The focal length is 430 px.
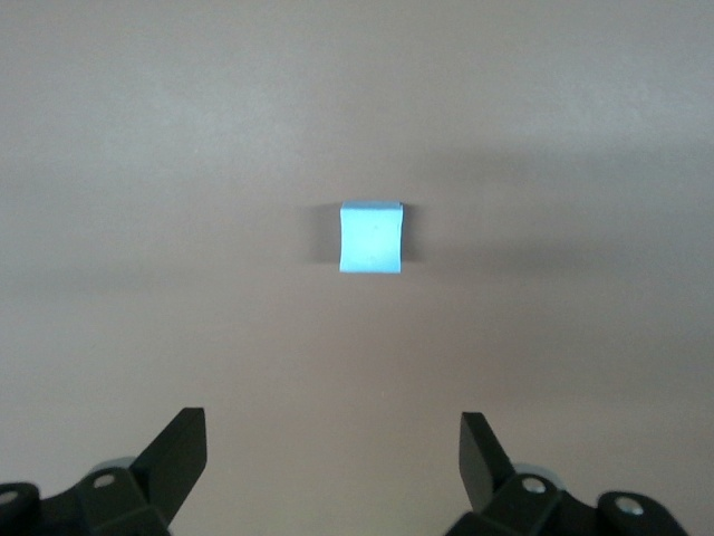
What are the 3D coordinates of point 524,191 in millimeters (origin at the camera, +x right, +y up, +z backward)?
(172, 85, -452)

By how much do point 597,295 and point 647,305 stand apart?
6.0cm

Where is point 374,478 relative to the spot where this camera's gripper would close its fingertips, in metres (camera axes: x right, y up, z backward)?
(0.028, -0.203, -0.392)

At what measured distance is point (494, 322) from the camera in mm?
493

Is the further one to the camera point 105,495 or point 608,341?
point 608,341

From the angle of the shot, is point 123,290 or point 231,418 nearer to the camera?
point 123,290

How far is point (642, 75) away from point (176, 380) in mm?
602

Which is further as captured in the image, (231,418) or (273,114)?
(231,418)

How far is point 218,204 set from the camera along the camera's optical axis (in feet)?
1.512

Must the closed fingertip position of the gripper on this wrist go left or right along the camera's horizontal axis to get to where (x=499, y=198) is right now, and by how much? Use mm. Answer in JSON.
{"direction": "right", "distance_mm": 156}

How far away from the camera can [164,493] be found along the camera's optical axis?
12.0cm

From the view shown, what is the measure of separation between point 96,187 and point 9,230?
116mm

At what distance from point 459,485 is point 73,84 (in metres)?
0.636

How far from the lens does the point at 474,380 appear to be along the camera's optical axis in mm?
513

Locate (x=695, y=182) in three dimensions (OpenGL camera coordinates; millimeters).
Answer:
(348, 94, -445)

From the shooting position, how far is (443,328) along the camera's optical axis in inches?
19.54

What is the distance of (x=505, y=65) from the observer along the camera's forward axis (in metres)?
0.418

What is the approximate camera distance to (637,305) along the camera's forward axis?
484 mm

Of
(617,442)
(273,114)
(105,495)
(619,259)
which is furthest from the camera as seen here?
(617,442)

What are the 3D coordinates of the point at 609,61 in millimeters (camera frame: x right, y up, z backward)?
(242, 204, -415)

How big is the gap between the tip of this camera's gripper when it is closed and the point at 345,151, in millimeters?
336

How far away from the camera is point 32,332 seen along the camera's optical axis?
0.507 m

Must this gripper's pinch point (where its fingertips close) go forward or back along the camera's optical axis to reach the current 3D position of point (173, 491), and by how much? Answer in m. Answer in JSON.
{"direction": "back", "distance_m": 0.039}

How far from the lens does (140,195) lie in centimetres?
46.0

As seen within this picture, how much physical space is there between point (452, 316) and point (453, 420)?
13.7 cm

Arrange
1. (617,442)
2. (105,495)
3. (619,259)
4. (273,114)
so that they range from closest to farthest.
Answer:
(105,495), (273,114), (619,259), (617,442)

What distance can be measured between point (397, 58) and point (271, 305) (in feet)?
0.953
